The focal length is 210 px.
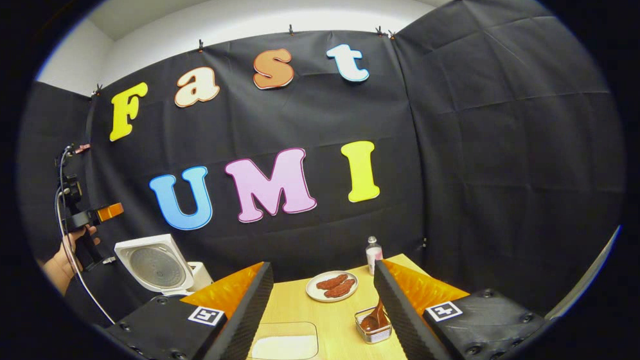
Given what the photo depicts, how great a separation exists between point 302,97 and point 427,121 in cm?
65.0

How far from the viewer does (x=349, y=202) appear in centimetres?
93.5

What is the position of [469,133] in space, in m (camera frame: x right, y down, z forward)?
(0.679, -0.232, 0.731)

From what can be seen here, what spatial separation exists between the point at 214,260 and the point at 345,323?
67.6cm

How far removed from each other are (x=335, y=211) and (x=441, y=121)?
28.43 inches

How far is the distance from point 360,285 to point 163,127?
1145mm

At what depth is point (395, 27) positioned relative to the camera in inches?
39.27

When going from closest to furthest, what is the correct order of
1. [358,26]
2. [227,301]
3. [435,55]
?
[227,301] → [435,55] → [358,26]

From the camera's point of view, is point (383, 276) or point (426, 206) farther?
point (426, 206)

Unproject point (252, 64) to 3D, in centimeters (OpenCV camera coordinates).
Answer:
(-32.8, -63.0, 81.3)

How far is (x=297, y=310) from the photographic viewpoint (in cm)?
58.2

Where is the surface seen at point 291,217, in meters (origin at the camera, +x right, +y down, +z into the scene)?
(-0.126, 0.189, 0.893)

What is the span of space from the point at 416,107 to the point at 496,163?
1.797 feet

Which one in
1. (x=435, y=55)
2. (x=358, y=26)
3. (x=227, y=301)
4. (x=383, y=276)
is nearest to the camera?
(x=227, y=301)

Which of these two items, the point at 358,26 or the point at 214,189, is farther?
the point at 358,26

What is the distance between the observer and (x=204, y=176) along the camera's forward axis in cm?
80.7

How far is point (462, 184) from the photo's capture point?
80.5cm

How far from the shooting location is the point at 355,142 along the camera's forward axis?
92.7 centimetres

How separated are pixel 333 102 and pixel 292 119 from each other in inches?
8.58

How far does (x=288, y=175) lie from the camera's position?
877mm

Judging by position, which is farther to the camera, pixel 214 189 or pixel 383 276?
pixel 214 189

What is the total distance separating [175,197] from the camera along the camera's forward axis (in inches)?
30.16

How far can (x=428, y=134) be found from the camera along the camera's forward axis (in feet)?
3.071
